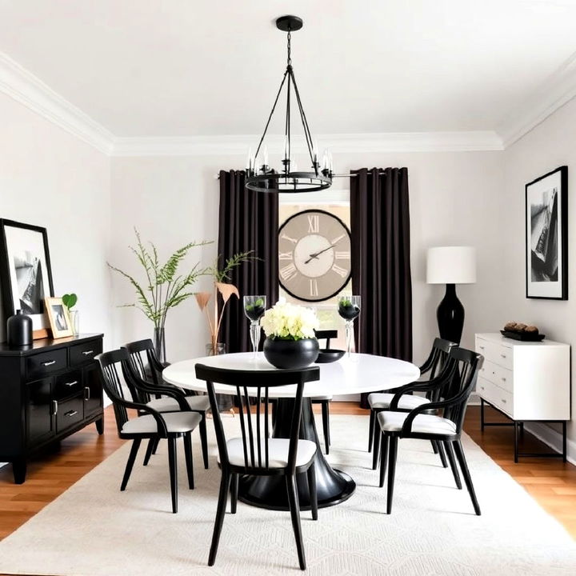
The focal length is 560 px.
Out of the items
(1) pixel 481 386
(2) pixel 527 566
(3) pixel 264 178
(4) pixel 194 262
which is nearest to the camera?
(2) pixel 527 566

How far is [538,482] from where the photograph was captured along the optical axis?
11.2ft

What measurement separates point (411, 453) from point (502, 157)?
3.23 meters

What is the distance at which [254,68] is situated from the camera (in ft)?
12.5

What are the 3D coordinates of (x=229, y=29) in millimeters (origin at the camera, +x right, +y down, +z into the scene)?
(-343, -1508, 3234)

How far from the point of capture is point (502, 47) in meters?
3.51

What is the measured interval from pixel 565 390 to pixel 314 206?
11.2 feet

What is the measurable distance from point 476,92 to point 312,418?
2.88m

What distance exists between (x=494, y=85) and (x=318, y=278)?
2.85 m

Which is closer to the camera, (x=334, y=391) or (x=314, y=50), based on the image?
(x=334, y=391)

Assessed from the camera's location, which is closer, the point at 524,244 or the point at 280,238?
the point at 524,244

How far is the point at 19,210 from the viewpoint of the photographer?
159 inches

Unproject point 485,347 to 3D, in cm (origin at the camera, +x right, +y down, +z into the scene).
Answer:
(162, 49, 457)

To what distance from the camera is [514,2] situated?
2930 millimetres

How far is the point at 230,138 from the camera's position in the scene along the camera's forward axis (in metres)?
5.61

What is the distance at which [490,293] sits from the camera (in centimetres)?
557

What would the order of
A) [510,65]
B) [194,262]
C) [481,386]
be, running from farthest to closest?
[194,262]
[481,386]
[510,65]

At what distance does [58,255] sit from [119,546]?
281 cm

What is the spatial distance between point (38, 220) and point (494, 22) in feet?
11.3

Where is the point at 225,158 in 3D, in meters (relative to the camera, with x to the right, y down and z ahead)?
(-0.65, -1.35, 5.77)

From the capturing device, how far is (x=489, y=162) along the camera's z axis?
5586 millimetres

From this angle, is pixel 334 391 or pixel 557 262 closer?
pixel 334 391

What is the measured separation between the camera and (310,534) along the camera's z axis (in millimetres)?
2656
